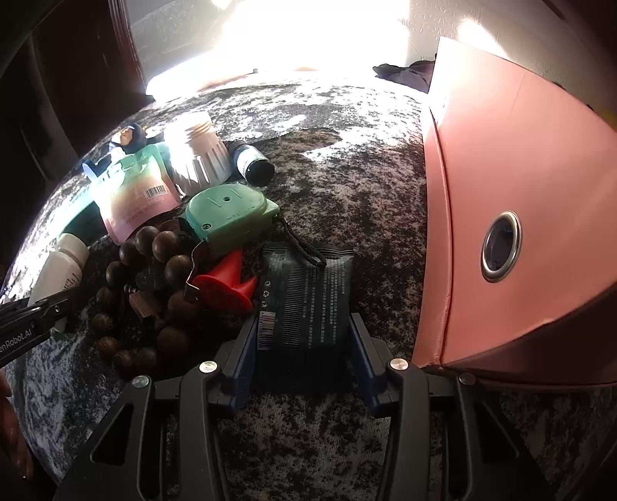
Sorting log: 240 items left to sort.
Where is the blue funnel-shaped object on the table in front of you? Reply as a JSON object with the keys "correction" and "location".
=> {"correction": "The funnel-shaped object is red, not blue.", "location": "next to the brown beads, below the green device"}
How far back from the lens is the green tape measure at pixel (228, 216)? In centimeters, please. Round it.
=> 13
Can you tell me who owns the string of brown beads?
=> No, I can't tell who owns the beads from what I see.
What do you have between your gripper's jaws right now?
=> A dark packet with a barcode.
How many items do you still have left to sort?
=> 240 items.
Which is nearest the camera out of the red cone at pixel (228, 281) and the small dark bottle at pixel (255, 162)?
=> red cone
